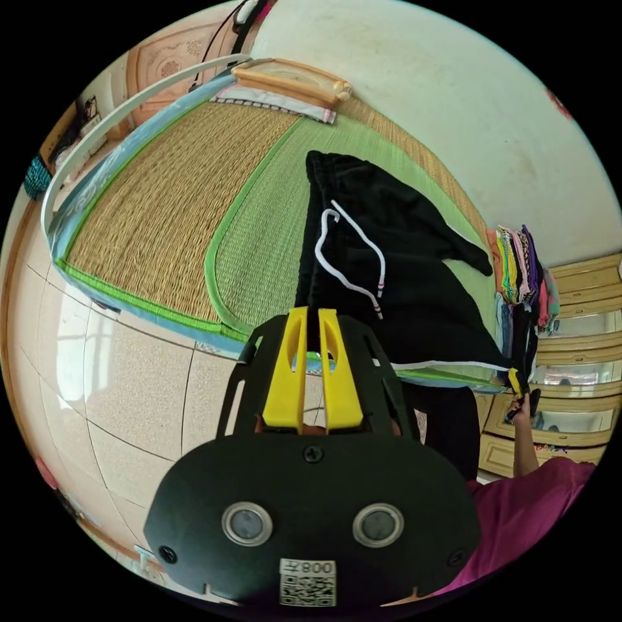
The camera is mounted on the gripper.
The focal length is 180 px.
- Estimate the true distance between the black long pants at pixel (402,273) and pixel (205,169). In inches, please.
- 19.3 inches
- Going by depth from the camera, is pixel (280,185) the nearer one relative to the black long pants at pixel (402,273)?
- Yep
- i need the depth for pixel (174,385)
In inches, please.
- 29.1 inches
- Which of the two, pixel (209,405) or pixel (218,205), is further from the camera?
- Pixel (209,405)
- Tell me the distance from the viewpoint to pixel (165,322). In inches, please.
- 9.3 inches
- At what distance from the camera does pixel (188,361) appear, in inches?
- 30.8 inches
